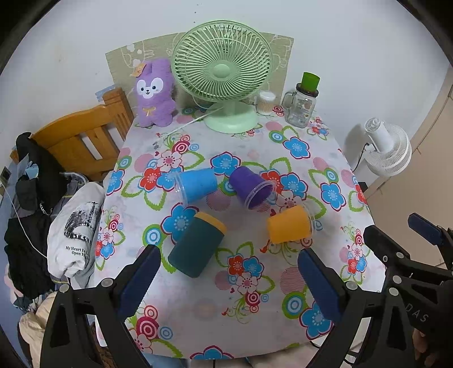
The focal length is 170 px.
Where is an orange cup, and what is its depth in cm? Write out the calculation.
Location: (291, 225)
Opposite edges: (286, 209), (293, 241)
Size in the image = sqrt((293 - 286)**2 + (241 - 209)**2) = 33 px
Actual size ~ 6.1 cm
Depth = focal length * actual size / size in the image = 170 * 6.1 / 33 = 31.4 cm
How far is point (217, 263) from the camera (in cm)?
31.4
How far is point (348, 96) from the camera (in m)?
0.524
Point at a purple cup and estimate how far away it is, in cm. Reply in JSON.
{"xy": [252, 189], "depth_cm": 31.6}
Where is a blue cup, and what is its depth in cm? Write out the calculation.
Location: (194, 184)
Opposite edges: (176, 192), (214, 173)
Size in the image = sqrt((214 - 176)**2 + (192 - 173)**2) = 42 px
Actual size ~ 8.6 cm
Depth = focal length * actual size / size in the image = 170 * 8.6 / 42 = 34.8 cm
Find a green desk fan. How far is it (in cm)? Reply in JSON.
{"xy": [222, 60], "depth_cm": 26.3}
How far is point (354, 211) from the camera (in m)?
0.370
